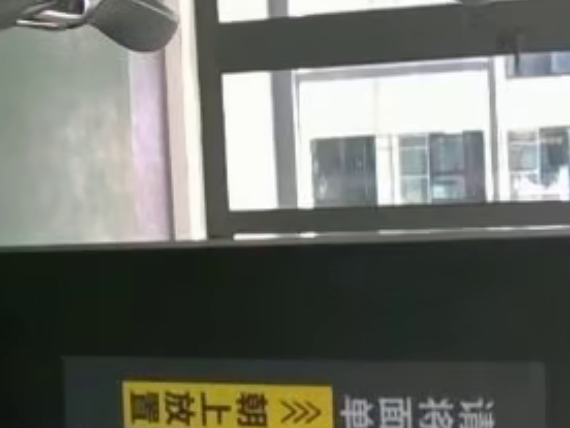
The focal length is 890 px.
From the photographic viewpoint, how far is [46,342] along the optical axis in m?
0.337

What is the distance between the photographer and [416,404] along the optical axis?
304 millimetres

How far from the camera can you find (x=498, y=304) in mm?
295

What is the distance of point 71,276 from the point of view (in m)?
0.333

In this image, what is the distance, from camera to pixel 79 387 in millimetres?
335
